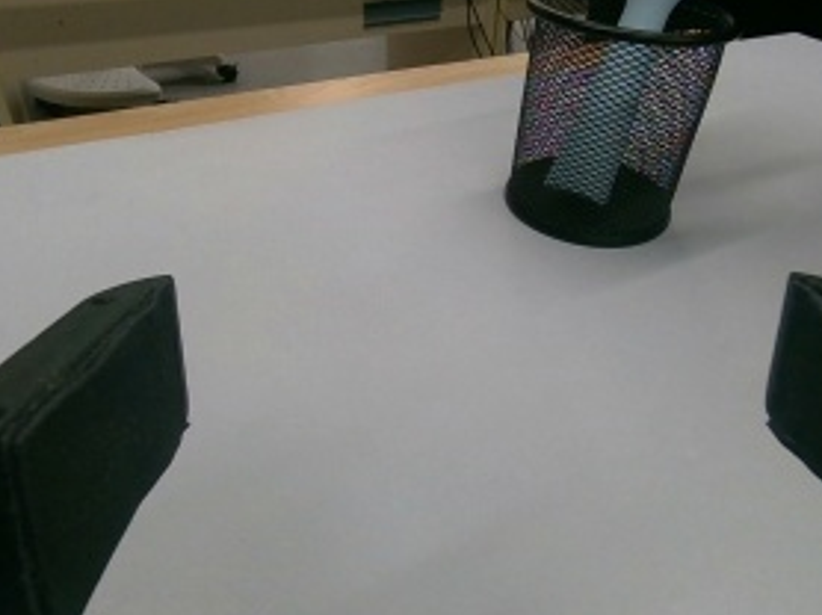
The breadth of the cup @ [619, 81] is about 78 millimeters.
